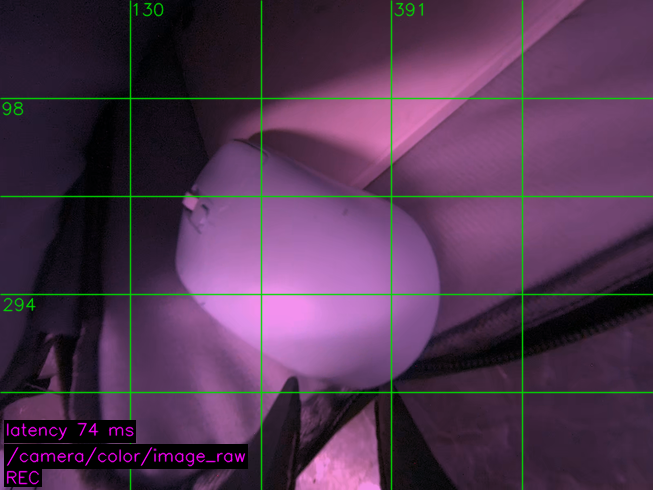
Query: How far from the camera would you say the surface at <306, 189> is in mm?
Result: 87
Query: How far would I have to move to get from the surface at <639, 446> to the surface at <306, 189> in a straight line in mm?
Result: 109
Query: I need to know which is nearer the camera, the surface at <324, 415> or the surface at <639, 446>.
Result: surface at <639, 446>
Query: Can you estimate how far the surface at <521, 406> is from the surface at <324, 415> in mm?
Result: 66
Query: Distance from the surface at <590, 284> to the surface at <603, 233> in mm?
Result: 13
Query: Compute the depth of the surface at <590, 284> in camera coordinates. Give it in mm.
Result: 75
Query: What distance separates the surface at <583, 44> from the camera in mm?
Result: 76
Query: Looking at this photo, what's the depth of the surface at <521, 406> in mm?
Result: 82
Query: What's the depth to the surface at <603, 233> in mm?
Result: 73
